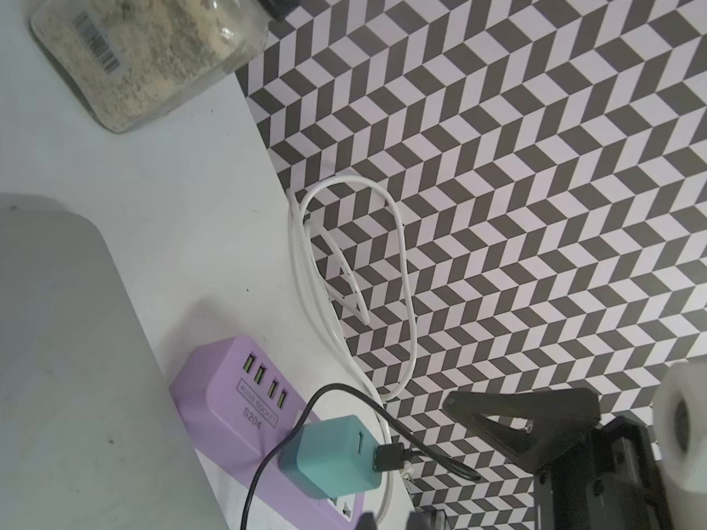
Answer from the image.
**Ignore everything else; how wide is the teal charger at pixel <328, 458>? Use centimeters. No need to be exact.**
5 cm

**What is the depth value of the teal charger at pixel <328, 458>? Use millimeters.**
195 mm

